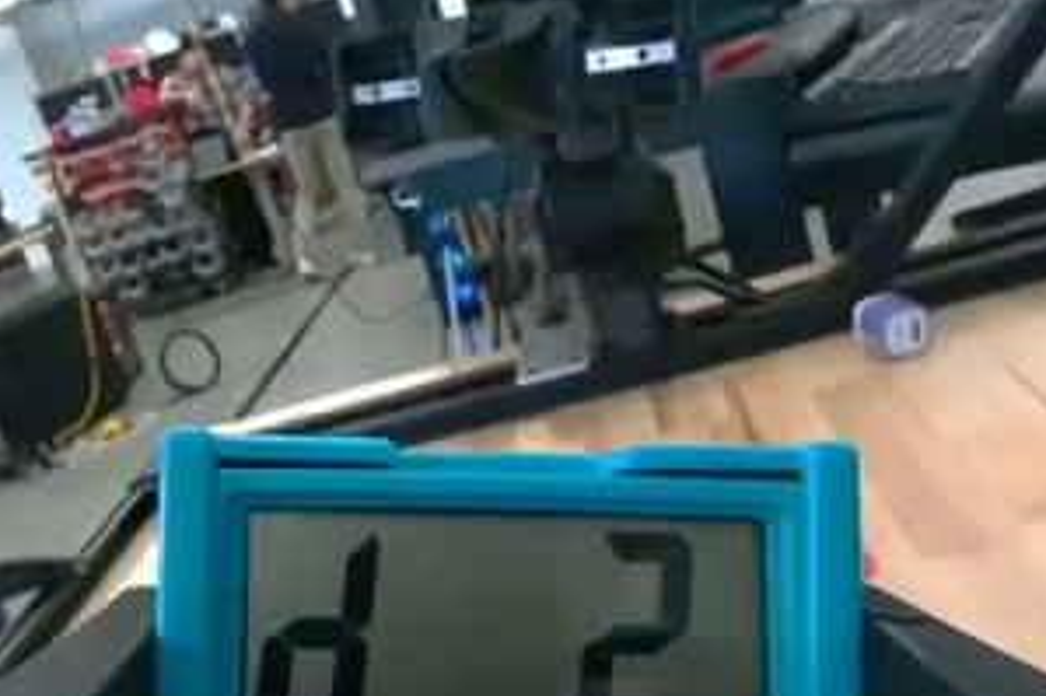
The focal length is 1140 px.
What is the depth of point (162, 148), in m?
4.983
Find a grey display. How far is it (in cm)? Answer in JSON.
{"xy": [470, 638], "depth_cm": 9.5}
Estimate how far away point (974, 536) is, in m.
0.455
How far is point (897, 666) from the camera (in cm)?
9.2
